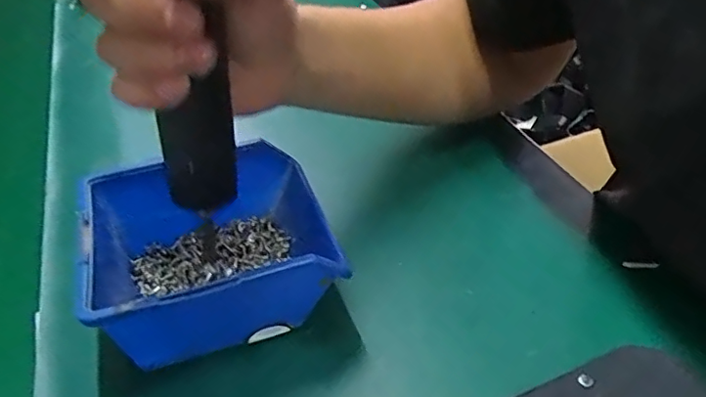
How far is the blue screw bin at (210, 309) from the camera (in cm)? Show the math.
Edges: (76, 313), (335, 239)
True span ≈ 14.7 cm
Span in pixels = √((335 - 76)² + (313 - 239)²) = 269 px
Focal length ≈ 570 px
Distance = focal length · true span / span in pixels = 570 · 14.7 / 269 = 31.1 cm
